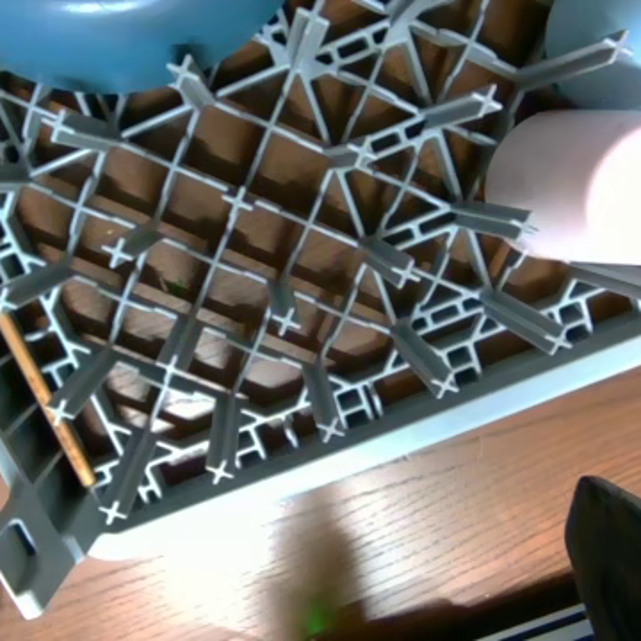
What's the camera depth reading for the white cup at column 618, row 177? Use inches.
8.5
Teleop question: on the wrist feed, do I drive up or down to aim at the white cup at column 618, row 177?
up
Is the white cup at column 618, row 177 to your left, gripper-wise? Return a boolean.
False
